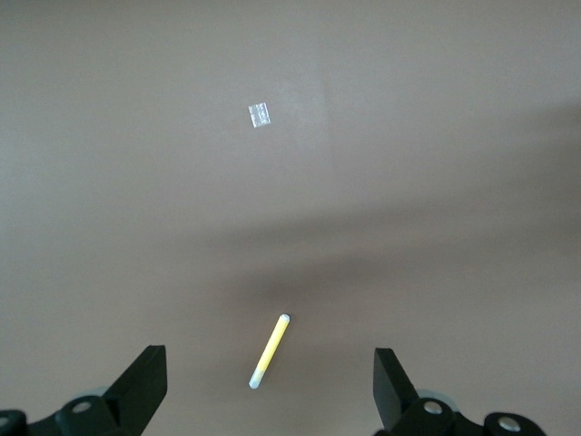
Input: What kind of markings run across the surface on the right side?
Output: Dark, blurry shadow streaks
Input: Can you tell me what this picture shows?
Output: Two black gripper fingers are above a plain greyish-beige surface with a yellow stick-like object with pale ends and a small whitish square on it.
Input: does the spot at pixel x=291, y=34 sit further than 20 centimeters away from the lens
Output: Yes.
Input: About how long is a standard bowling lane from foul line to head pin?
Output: About 18 metres (60 feet)
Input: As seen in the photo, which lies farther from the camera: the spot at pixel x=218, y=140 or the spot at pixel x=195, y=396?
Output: The spot at pixel x=195, y=396.
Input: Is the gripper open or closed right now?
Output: Open
